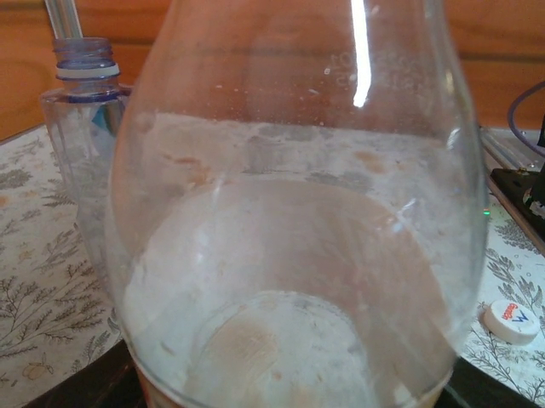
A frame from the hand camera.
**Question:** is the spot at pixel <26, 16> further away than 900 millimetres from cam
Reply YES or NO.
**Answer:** NO

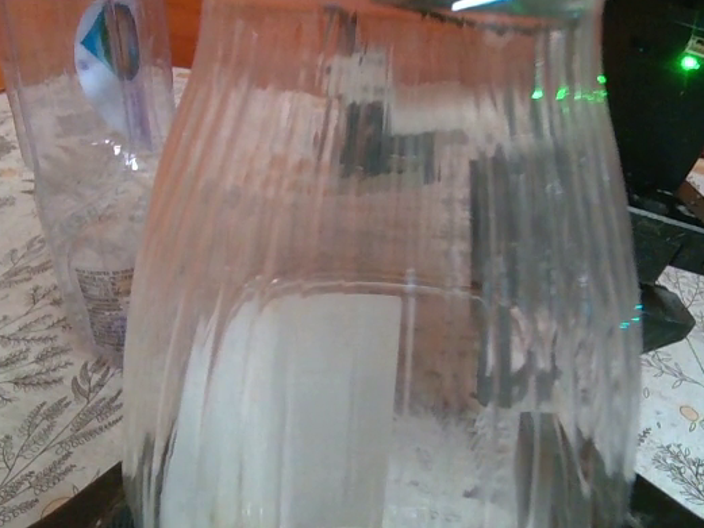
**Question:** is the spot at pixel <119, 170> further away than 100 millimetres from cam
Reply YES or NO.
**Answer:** YES

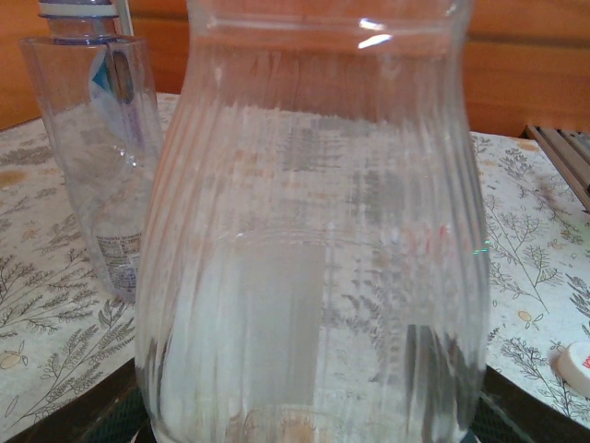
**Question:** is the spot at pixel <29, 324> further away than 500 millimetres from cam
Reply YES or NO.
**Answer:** NO

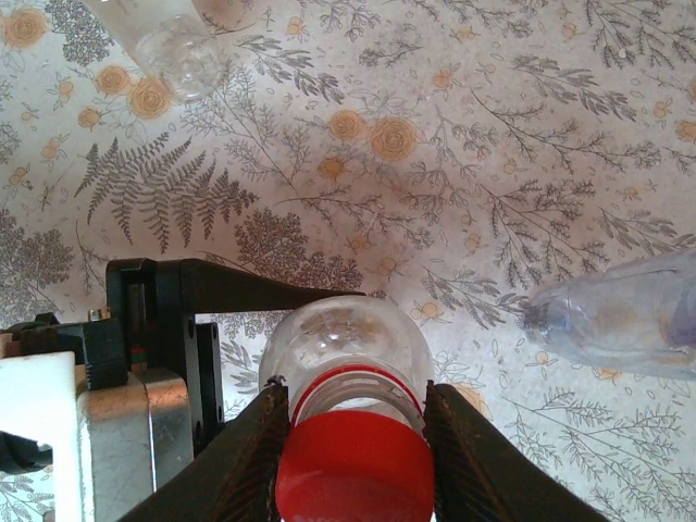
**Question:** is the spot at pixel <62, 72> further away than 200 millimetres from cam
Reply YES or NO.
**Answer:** YES

